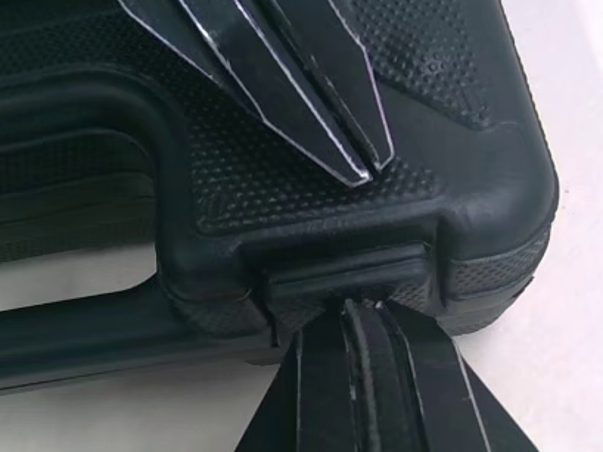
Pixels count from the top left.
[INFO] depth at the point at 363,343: 7 centimeters
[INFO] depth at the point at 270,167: 9 centimeters
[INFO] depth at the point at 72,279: 16 centimeters
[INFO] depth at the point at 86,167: 12 centimeters
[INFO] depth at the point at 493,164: 9 centimeters
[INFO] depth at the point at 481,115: 9 centimeters
